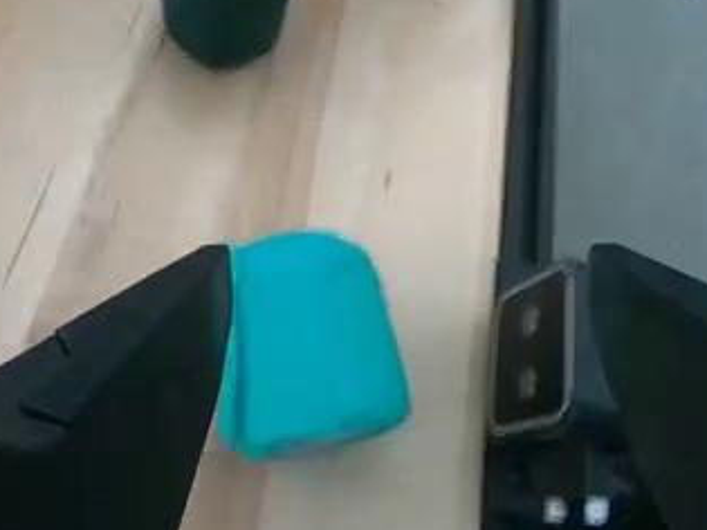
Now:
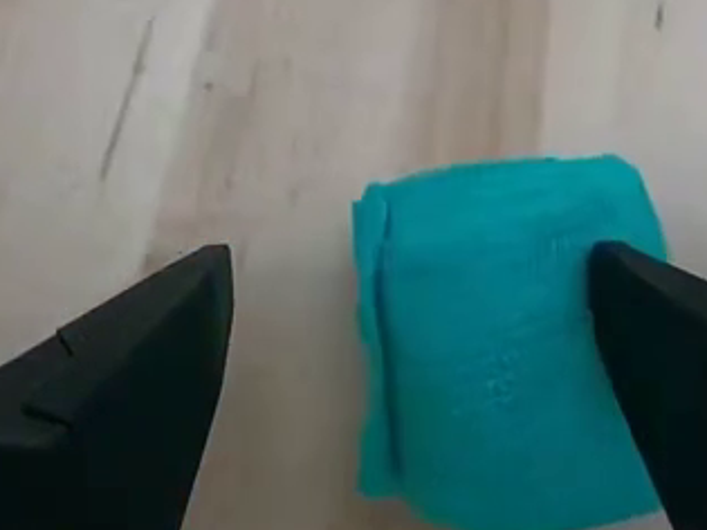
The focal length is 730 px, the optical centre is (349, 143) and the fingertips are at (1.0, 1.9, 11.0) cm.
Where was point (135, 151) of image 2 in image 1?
[32, 258]
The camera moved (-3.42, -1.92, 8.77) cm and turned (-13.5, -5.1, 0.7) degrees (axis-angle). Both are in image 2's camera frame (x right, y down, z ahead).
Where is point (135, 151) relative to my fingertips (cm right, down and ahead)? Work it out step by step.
Same point in image 1: (32, 258)
Lens distortion: small
Without the rotation = (32, 258) rotated by (13.5, 5.1, -0.7) degrees = (110, 87)
Parallax in y = 87 − 151 = -64 px
Pixels from centre = 87 − 143 = -56 px
Depth = (focal length × move down − pixels from centre × move ahead) / parallax = (730 × (-1.92) − (-56) × 8.77) / (-64) = (-1401.6 − (-491.12)) / (-64) = -910.48 / (-64) = 14.2 cm
Right of the camera = (x − centre x) × depth / focal length = (135 − 349) × 14.2 / 730 = -4.2 cm
Down from the camera = (y − centre y) × depth / focal length = (151 − 143) × 14.2 / 730 = 0.2 cm
From the fingertips = (right, down, depth) − fingertips = (-4.2, 0.2, 14.2) − (1.0, 1.9, 11.0) = (-5.2, -1.7, 3.2) cm
If I closed now, would that point be between the fingertips? no
